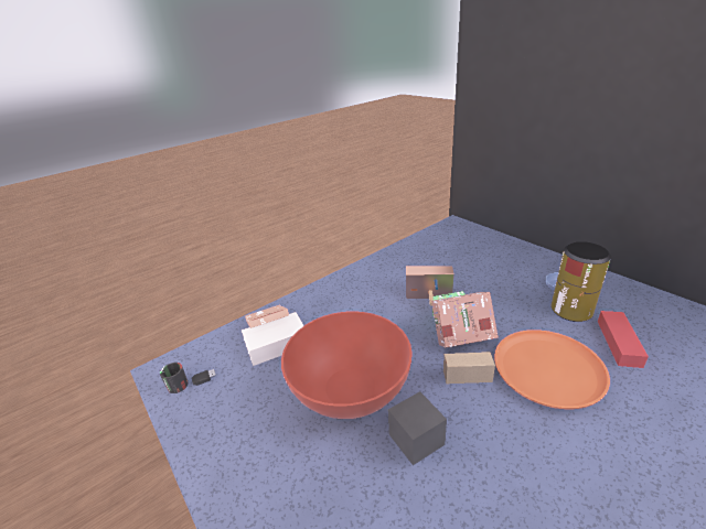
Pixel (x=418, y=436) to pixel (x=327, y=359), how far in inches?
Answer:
8.1
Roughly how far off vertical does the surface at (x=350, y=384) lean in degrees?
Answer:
90
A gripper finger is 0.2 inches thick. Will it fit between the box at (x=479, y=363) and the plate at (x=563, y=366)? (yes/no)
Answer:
yes
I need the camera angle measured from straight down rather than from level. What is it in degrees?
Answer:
58
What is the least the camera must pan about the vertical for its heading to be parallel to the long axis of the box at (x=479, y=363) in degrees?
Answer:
86
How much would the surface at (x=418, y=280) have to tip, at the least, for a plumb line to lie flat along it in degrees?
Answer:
2
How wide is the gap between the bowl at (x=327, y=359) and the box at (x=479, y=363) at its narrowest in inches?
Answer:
2.2
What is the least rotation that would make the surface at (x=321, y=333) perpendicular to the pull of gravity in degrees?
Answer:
70
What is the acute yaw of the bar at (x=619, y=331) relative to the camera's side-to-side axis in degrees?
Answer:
78
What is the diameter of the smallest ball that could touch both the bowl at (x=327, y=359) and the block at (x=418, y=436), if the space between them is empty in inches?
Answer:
0.4
